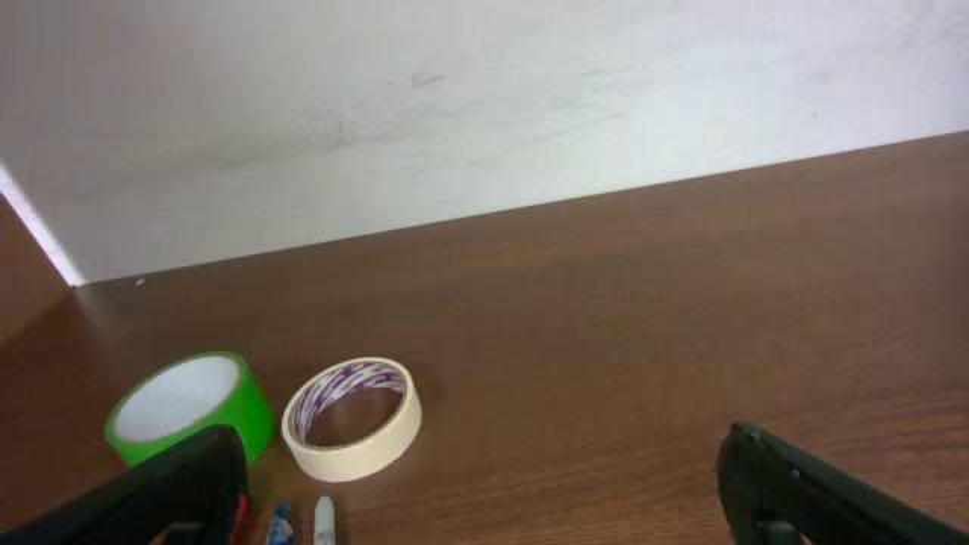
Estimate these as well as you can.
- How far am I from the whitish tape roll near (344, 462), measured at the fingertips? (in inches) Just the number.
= 9.2
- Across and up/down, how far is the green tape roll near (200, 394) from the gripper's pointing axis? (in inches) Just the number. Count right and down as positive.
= -8.3, 6.5
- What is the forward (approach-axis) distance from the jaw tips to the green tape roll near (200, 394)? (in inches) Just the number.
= 8.4
